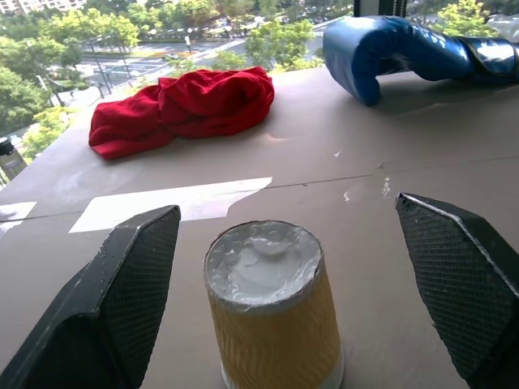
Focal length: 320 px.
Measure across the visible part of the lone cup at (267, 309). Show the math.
Real size: about 5.2 cm
Endpoints: (213, 320), (332, 298)
Size in the image = sqrt((332 - 213)^2 + (320 - 298)^2) = 121 px
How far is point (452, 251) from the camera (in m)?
0.073
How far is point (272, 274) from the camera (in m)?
0.132
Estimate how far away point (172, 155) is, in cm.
41.7
